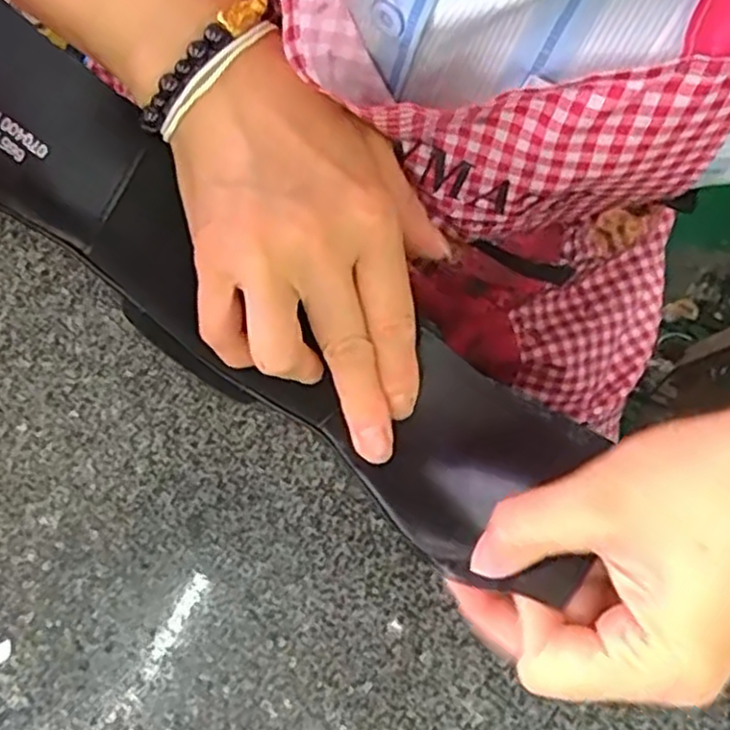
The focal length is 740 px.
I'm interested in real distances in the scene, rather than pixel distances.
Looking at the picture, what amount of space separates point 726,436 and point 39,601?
0.236 metres

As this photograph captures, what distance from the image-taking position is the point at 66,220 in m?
0.261

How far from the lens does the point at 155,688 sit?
264 mm

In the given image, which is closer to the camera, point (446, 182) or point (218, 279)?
point (218, 279)

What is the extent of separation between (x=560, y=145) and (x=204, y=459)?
177 millimetres

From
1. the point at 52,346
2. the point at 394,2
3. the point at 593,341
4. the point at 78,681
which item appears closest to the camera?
the point at 394,2

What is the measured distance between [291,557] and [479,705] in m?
0.085

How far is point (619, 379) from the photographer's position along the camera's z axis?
45.8cm

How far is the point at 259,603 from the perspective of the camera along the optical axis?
27.6 cm

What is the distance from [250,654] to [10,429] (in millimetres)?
126

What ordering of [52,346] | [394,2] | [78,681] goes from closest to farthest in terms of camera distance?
1. [394,2]
2. [78,681]
3. [52,346]

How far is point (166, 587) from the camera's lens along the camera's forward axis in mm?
274

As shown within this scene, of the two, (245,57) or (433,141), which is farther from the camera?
(433,141)

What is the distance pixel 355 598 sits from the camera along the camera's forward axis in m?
0.281

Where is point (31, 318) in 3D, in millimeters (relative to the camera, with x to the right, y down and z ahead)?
(-138, -19, 295)

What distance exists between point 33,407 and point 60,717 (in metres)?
0.113

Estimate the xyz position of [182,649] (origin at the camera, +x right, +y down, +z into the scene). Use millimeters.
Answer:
(-67, 103, 269)

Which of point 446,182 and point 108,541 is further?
point 446,182

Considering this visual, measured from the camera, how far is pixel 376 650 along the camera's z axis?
0.907 ft

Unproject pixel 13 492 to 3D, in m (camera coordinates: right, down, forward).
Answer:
(-0.134, 0.049, 0.276)

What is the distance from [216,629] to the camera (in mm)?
272

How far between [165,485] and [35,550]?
0.174ft

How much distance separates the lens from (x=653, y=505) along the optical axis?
0.733 feet
